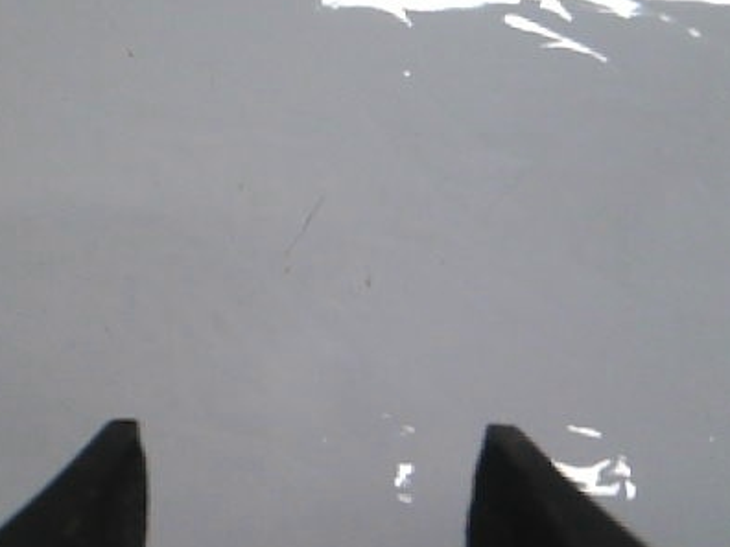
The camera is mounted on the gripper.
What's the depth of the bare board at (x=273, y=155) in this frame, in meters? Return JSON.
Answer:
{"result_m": 0.212}
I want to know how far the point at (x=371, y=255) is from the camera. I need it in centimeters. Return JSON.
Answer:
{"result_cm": 21.2}
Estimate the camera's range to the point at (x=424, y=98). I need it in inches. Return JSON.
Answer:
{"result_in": 8.5}
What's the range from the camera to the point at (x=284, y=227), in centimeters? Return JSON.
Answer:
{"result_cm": 21.1}
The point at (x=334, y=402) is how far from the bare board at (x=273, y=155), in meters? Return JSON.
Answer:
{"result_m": 0.059}
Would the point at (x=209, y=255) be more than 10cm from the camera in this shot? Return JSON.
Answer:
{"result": true}
